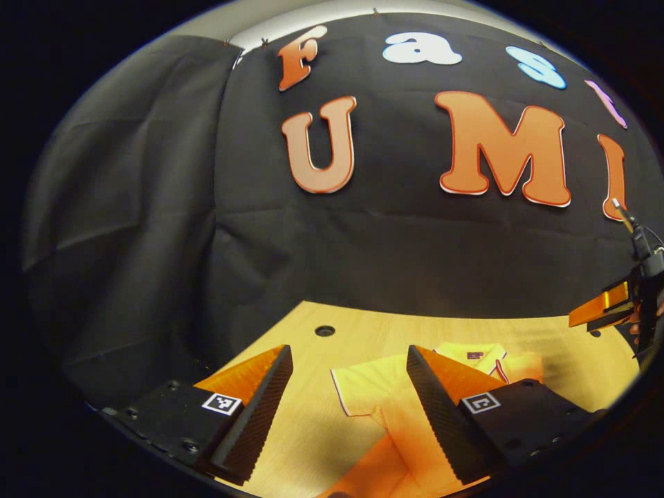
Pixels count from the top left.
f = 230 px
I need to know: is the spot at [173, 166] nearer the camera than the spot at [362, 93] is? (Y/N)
N.

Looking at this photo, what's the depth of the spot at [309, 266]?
About 0.706 m.

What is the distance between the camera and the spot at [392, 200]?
About 0.535 m.

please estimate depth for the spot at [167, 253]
About 0.585 m.

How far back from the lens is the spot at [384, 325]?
About 0.570 m.

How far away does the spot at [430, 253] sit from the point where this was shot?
About 0.537 m.

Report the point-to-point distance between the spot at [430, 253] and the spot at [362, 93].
About 0.539 m.

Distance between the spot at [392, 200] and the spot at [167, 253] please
About 0.719 m.

